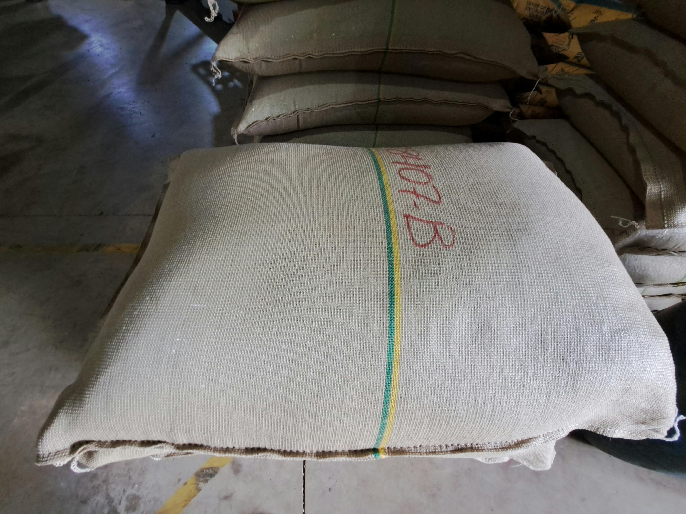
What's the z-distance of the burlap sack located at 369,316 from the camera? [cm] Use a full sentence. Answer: Looking through the camera, the burlap sack located at 369,316 is about 57.7 cm away.
